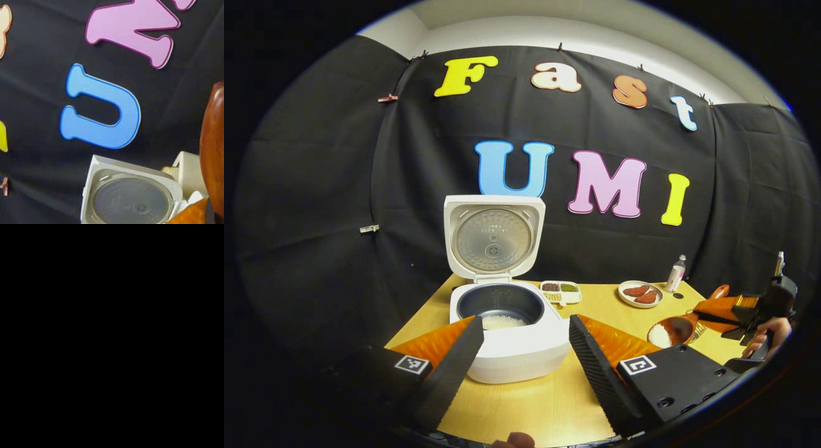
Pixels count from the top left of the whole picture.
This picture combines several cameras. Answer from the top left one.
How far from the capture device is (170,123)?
2.734 feet

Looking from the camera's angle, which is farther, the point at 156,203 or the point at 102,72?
the point at 102,72

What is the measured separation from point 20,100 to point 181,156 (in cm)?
71.8

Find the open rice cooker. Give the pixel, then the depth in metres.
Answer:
(128, 202), 0.540 metres

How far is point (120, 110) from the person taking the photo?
2.821ft

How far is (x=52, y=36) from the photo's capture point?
814mm

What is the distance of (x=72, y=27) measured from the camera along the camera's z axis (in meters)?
0.777

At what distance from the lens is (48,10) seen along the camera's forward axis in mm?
782

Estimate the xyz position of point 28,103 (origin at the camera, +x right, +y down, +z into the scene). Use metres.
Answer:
(-0.369, -0.028, 1.005)

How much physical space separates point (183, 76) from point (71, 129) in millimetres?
490

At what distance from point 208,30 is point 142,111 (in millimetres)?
376

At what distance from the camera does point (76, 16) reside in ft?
2.485

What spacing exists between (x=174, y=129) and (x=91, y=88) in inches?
13.25

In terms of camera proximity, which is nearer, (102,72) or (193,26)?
(193,26)

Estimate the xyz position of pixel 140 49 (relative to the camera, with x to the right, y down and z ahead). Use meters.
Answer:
(0.082, -0.220, 0.741)

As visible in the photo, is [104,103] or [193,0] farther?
[104,103]

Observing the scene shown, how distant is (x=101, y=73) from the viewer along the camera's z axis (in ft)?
2.684

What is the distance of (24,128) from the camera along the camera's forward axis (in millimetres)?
1036
